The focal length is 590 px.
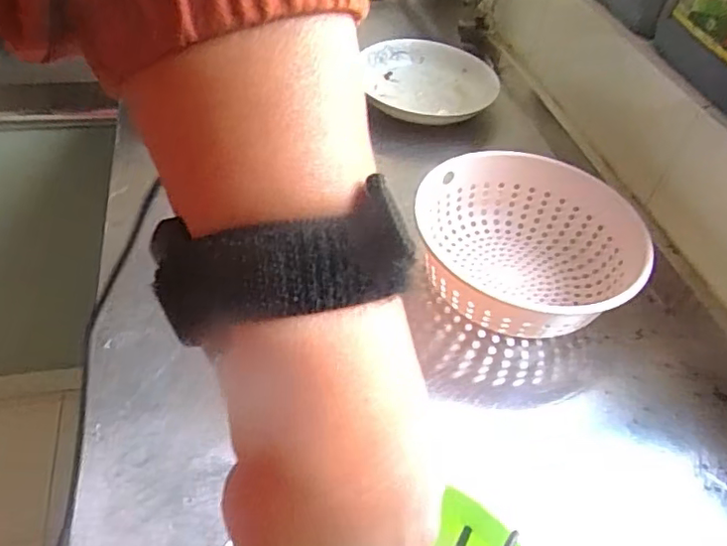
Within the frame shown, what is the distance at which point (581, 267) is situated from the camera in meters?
0.594

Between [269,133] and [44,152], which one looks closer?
[269,133]

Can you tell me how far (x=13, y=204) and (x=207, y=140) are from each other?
1151 millimetres

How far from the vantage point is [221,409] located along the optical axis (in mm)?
452

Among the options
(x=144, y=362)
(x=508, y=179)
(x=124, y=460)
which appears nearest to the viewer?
(x=124, y=460)

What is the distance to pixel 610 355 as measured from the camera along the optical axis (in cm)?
53.5

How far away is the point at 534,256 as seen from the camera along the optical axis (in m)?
0.616

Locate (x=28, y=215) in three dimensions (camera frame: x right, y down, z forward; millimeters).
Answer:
(-635, -108, 1118)

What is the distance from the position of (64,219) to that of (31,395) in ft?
1.359

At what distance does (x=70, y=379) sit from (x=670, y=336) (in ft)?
3.876

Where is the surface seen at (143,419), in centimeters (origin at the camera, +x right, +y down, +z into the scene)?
(-16.6, 11.0, 44.5)

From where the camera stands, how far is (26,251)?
1161 mm

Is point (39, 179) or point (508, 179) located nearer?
point (508, 179)

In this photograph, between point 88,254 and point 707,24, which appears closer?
point 707,24

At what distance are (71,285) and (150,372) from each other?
861mm

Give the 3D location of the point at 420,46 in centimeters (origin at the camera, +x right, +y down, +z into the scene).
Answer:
(8.2, -32.8, 85.3)

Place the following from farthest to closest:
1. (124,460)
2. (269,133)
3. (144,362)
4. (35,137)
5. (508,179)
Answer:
(35,137)
(508,179)
(144,362)
(124,460)
(269,133)

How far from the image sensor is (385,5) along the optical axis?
102.5 cm

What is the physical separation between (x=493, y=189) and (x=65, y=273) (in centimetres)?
94.8

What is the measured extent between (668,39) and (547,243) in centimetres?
23.3

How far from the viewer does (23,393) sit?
126.7 centimetres

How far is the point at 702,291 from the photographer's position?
1.791 ft

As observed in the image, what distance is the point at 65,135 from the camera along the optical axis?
3.319ft
